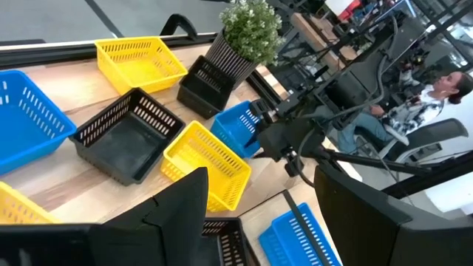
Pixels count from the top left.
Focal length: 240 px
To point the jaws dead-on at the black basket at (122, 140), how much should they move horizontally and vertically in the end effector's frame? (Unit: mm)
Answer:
left by 213 and down by 93
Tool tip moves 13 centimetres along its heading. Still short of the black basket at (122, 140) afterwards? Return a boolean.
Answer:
True
